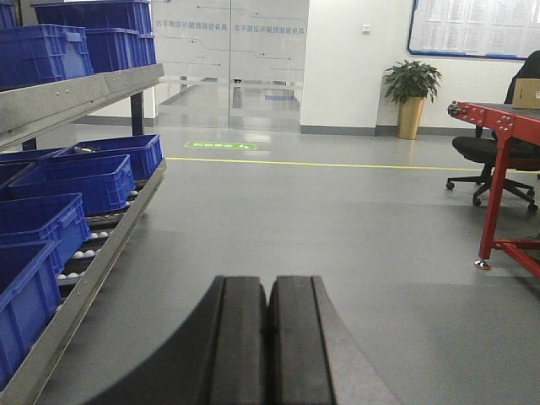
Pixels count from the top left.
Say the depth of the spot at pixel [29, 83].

Around 1.14 m.

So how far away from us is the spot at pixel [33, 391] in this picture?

Around 0.88 m.

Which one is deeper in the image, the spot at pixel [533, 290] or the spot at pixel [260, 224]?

The spot at pixel [260, 224].

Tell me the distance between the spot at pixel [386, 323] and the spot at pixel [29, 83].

Around 1.49 m.

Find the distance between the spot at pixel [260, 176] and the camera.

Around 3.45 m.

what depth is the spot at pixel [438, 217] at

Around 2.76 m.

